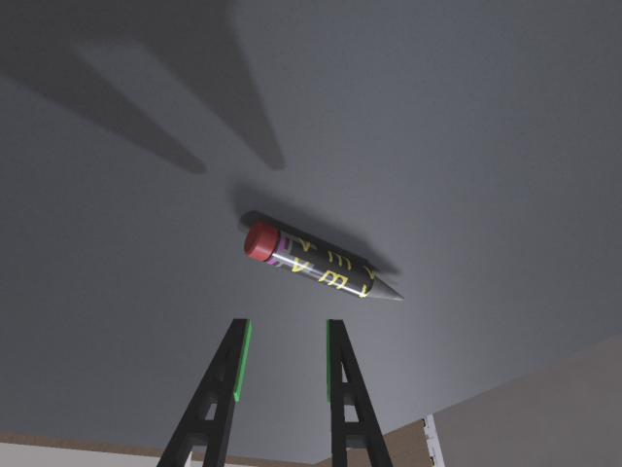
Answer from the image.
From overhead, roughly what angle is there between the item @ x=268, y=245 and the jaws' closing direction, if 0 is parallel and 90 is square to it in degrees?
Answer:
36 deg.
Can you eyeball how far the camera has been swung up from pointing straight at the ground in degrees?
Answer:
47 deg.
